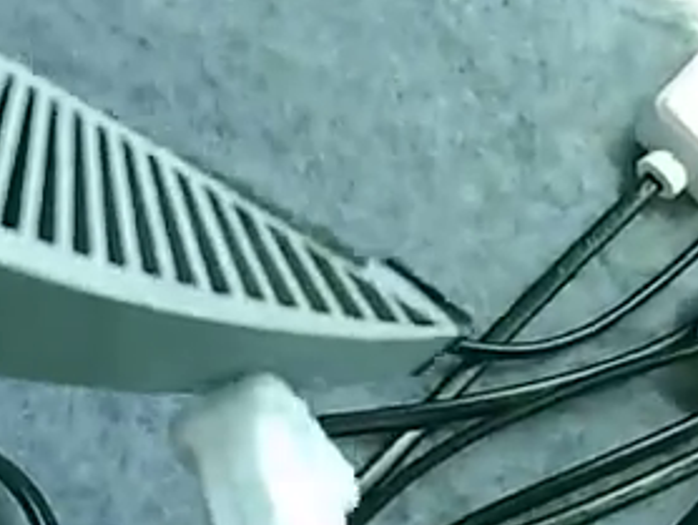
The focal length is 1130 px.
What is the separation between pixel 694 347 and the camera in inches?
9.75

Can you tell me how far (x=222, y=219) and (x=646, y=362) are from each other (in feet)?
0.506

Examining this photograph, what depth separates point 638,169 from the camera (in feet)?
0.873

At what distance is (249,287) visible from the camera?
11.5 centimetres

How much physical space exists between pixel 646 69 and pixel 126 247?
203 millimetres

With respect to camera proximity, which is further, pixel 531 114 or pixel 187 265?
pixel 531 114

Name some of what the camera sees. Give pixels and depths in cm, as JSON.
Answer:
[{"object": "white plug", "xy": [267, 511], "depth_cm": 11.5}]

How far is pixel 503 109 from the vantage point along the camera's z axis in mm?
273

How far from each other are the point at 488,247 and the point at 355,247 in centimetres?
3.1

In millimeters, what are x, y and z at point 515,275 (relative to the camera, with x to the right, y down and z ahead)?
(38, 3, 259)

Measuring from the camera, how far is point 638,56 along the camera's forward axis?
0.283 metres

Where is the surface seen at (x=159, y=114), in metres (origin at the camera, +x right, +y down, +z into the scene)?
(-0.042, -0.033, 0.260)

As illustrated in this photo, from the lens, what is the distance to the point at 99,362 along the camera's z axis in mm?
112

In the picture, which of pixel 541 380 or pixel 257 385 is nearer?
pixel 257 385

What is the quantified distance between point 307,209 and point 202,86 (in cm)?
3.7

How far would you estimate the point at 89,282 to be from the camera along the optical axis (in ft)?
0.340

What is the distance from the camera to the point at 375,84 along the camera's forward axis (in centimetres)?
27.0

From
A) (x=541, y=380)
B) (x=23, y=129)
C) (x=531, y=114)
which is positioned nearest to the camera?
(x=23, y=129)
